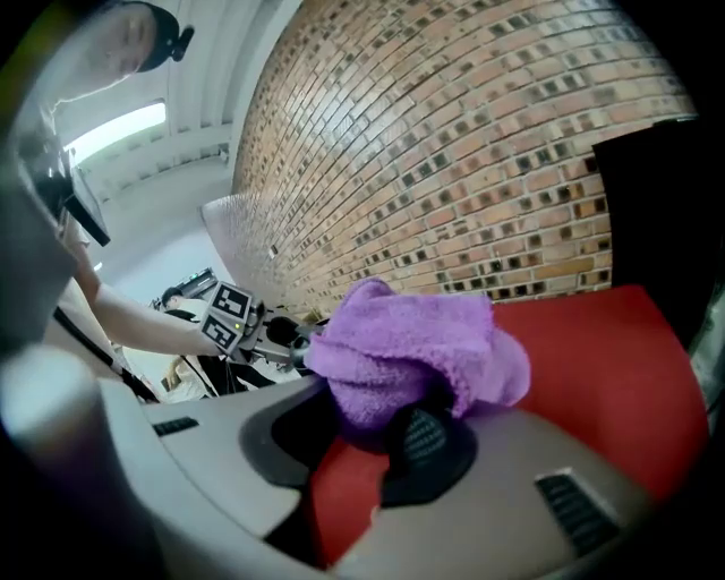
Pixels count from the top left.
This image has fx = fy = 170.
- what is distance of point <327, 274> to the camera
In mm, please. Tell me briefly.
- In this image, the depth of point <327, 274> is roughly 1281 mm.
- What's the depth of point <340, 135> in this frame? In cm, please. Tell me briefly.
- Along the camera's viewing axis, point <340, 135> is 62.8 cm out.
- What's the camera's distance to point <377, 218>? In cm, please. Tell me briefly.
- From where the picture was taken, point <377, 218> is about 76.4 cm away.
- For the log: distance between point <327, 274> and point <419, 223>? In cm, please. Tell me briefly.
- The vector from point <327, 274> to point <419, 223> has a length of 81.2 cm.
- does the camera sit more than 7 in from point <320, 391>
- No.
